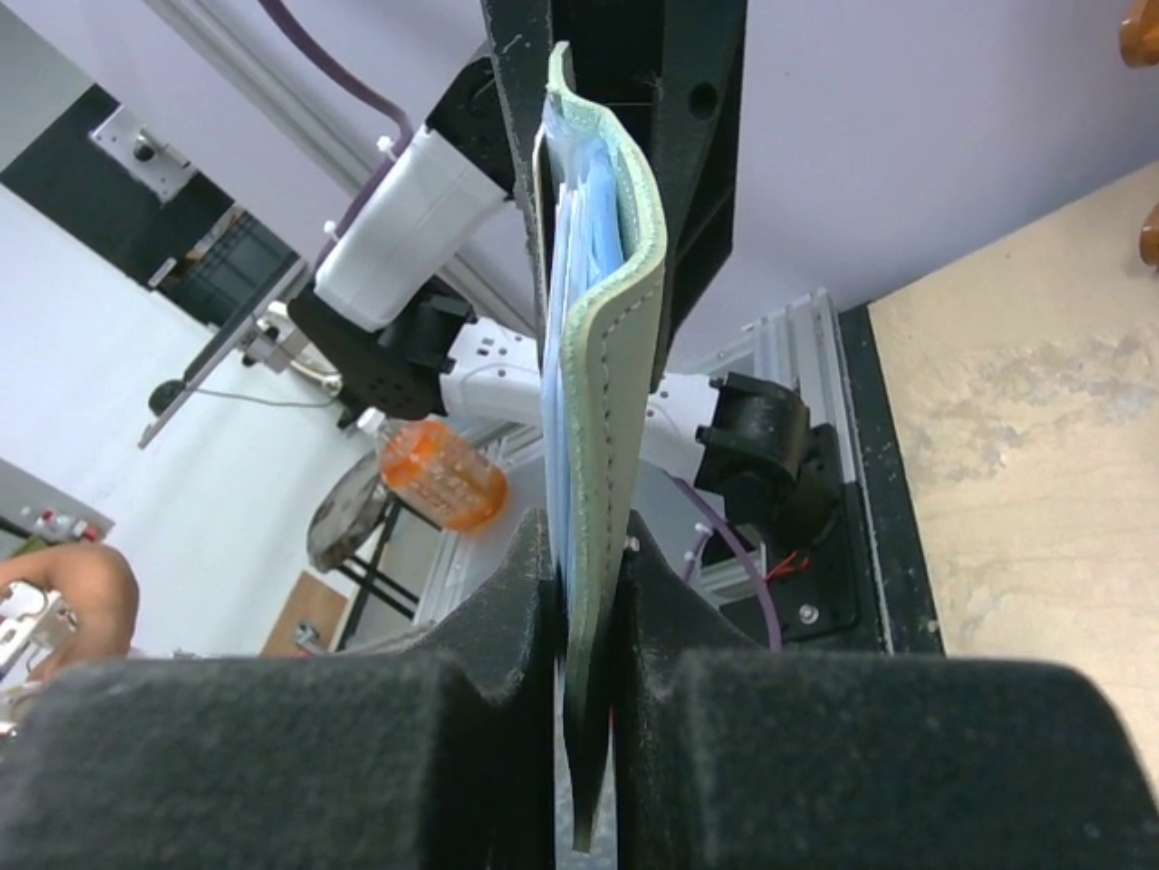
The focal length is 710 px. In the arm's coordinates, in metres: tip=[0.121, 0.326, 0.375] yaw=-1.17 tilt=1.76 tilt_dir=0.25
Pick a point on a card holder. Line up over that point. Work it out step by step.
Card holder: at (607, 345)
Going straight down, the gripper lands: below the picture
Error right in the picture ~ 0.042 m
Error up in the picture ~ -0.036 m (measured in the arm's xy plane; from this camera angle, the point appears above the landing spot)
Picture right, in the arm's axes = (cos(yaw), sin(yaw)) = (cos(-1.17), sin(-1.17)) = (0.390, -0.921)
Picture up, in the arm's axes = (-sin(yaw), cos(yaw)) = (0.921, 0.390)
Move = error right * picture right + error up * picture up = 0.042 * (0.390, -0.921) + (-0.036) * (0.921, 0.390) = (-0.017, -0.053) m
Goal = tip + move = (0.121, 0.326) + (-0.017, -0.053) = (0.104, 0.273) m
Length of the move = sqrt((-0.017)**2 + (-0.053)**2) = 0.056 m
Lined up to begin with (within 0.02 m)? 0.056 >= 0.02, so no
